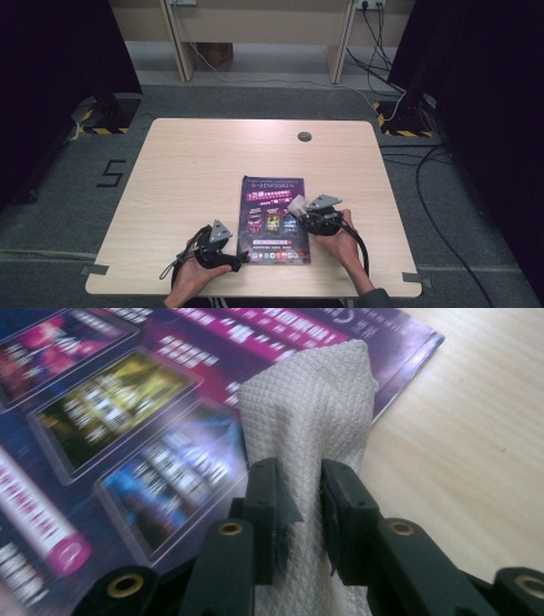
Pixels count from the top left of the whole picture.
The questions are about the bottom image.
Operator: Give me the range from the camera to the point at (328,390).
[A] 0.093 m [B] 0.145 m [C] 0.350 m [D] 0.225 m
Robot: A
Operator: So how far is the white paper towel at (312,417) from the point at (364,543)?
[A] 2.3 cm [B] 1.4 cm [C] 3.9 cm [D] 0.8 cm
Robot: C
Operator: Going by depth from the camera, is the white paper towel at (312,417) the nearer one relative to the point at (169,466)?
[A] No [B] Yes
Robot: B
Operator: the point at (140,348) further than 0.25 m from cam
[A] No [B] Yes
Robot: A
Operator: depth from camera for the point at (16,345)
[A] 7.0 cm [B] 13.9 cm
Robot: B
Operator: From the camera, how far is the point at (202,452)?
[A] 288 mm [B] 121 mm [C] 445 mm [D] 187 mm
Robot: B
